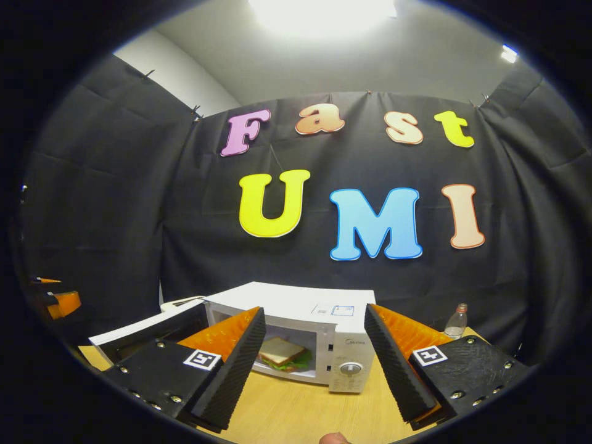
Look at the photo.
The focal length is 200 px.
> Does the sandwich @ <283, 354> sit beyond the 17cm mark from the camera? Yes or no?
yes
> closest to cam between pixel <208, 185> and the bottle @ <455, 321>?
the bottle @ <455, 321>
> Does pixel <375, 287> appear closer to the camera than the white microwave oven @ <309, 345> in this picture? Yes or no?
no
